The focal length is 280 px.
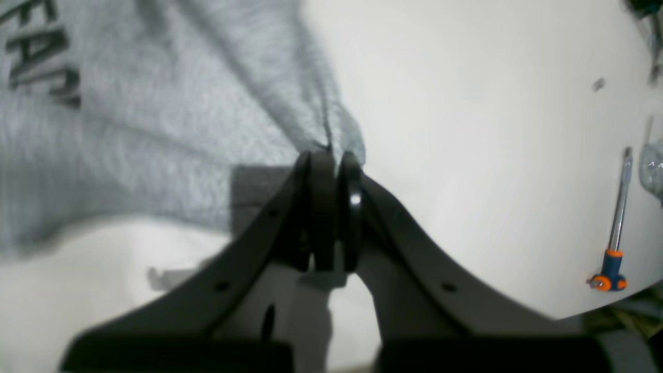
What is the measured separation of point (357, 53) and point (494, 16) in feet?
0.482

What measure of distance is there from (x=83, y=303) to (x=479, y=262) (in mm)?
301

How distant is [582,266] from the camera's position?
347 millimetres

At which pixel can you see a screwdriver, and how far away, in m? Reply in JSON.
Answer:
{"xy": [619, 218], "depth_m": 0.365}

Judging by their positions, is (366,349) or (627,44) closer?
(366,349)

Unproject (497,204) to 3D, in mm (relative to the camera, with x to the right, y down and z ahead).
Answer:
(159, 17, 273)

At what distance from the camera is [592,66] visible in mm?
308

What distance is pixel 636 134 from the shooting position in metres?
0.359

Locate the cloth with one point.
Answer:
(217, 119)

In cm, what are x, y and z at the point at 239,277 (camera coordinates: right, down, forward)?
(-2.0, 1.9, 6.1)

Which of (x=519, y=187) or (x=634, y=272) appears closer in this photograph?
(x=519, y=187)

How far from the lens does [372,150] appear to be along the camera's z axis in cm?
21.3

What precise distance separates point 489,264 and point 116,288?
30.0cm

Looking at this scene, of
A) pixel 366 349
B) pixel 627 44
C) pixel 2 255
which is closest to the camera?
pixel 2 255

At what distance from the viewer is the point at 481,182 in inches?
10.29

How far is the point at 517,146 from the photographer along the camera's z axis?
0.274 meters

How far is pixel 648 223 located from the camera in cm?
39.8

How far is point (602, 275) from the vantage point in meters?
0.363

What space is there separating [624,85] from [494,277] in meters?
0.294
